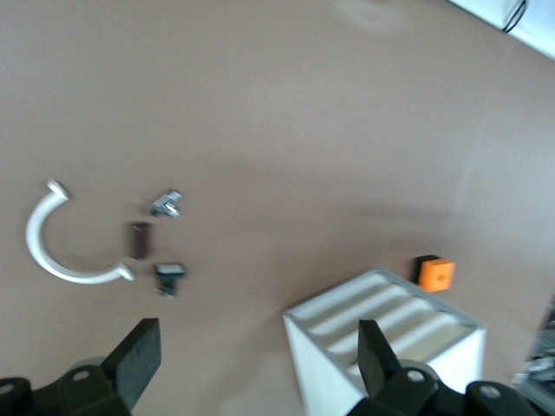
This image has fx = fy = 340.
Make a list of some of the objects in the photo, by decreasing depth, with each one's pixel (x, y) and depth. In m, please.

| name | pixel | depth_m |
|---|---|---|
| orange and black block | [433, 273] | 0.887 |
| white slotted box | [322, 329] | 0.719 |
| silver metal connector | [166, 204] | 0.586 |
| dark brown cylinder | [140, 230] | 0.575 |
| white curved plastic tube | [58, 196] | 0.513 |

